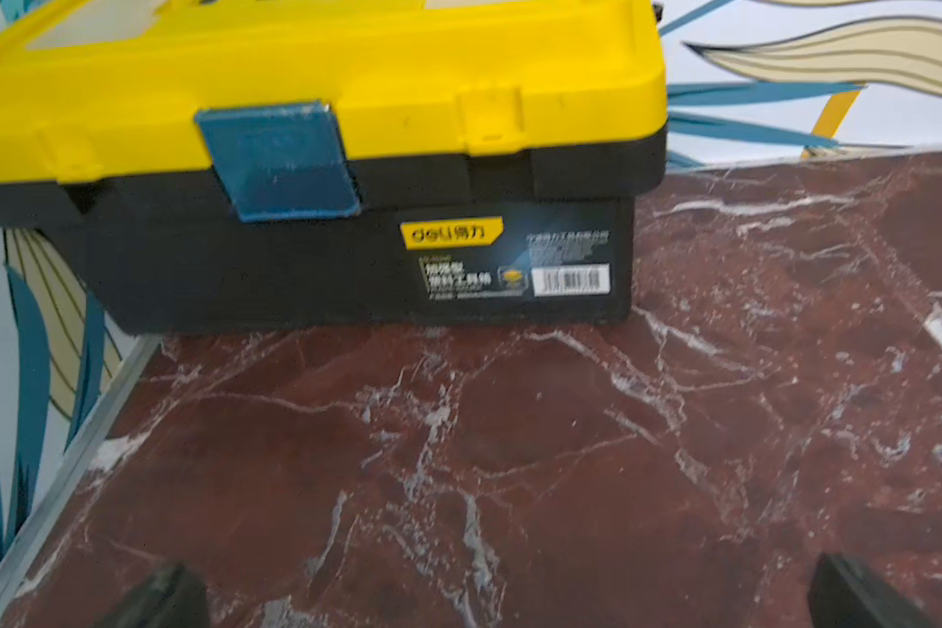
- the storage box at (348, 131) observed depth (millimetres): 282
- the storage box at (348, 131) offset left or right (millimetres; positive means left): 71
